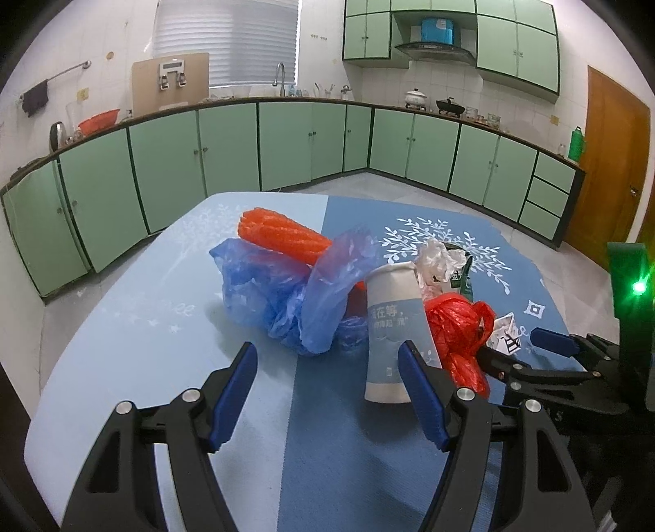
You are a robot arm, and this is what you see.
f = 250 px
Please tell me the depth of the spot at column 291, row 253 as seen from the camera. [metres] Leave out the unit.

0.163

Check whether the spot at column 330, row 470 lies at a greater depth than the spot at column 482, row 467. (Y/N)

Y

How far does the spot at column 394, row 476 lie from the point of view of this shot in metres? Leave out the unit.

0.111

Measured from the camera, is the spot at column 310, row 131 farther than the spot at column 396, row 163? (Y/N)

N

Length of the straight line joining the spot at column 394, row 476 and the spot at column 310, row 131 in metres? Leave out the unit.

2.070

Taking depth into account, what's the distance between the spot at column 482, row 467 and the spot at column 339, row 341 in metres? Leave out the unit.

0.154

Distance from camera to the spot at column 339, row 341: does it exceed 0.5 metres? (Y/N)

N

